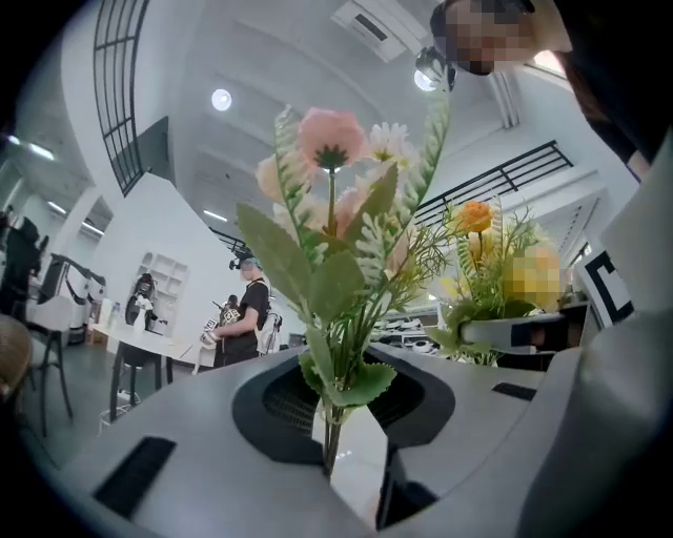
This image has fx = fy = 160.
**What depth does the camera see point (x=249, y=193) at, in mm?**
5781 mm

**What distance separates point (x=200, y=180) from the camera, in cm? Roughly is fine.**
478 cm

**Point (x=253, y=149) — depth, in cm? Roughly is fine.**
422 cm

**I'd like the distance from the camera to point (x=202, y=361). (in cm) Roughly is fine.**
207 cm

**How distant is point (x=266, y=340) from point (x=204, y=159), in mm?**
6934 mm

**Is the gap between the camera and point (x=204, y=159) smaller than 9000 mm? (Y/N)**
Y

